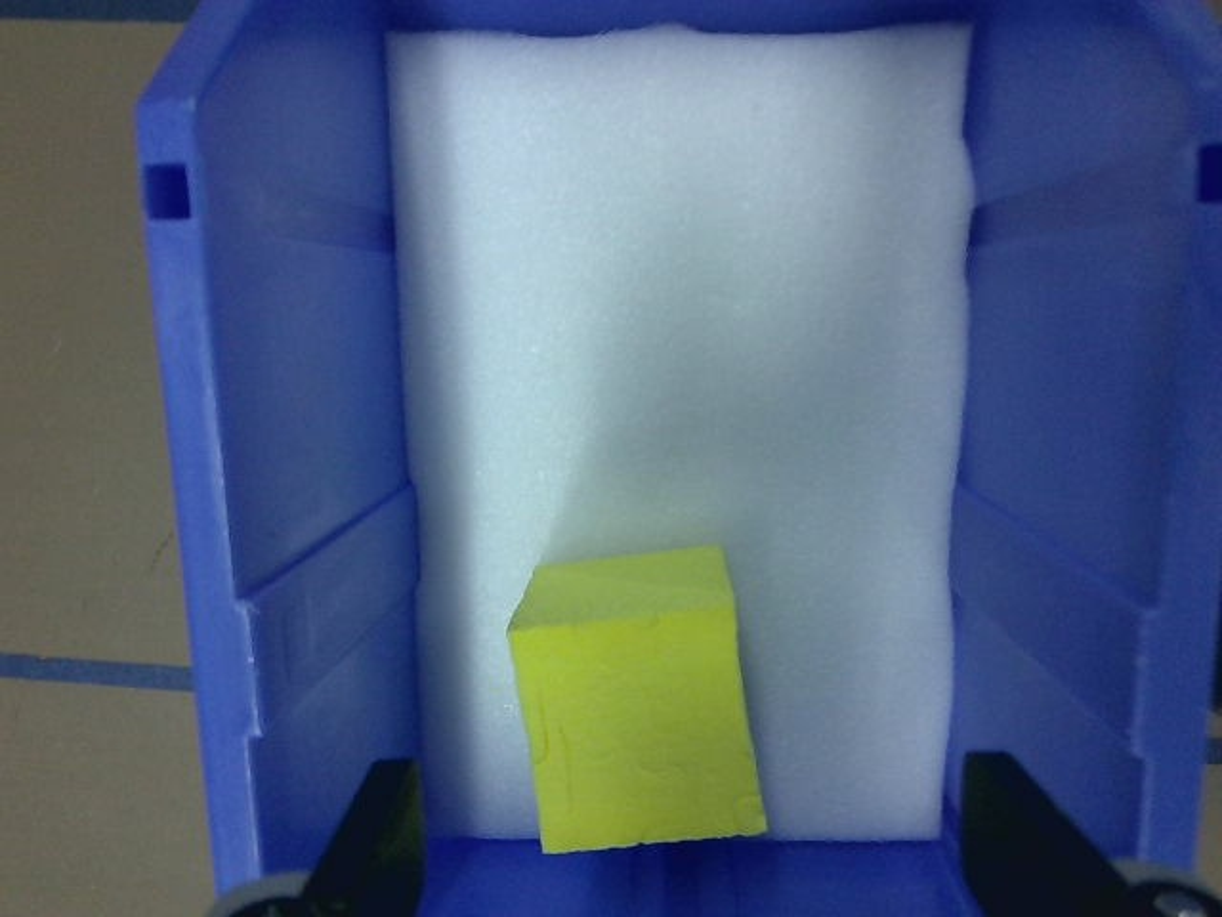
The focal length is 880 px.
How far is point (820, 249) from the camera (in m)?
0.26
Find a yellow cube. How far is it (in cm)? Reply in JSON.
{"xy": [636, 698], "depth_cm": 22.4}
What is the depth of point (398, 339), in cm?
27.3
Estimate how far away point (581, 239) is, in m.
0.27
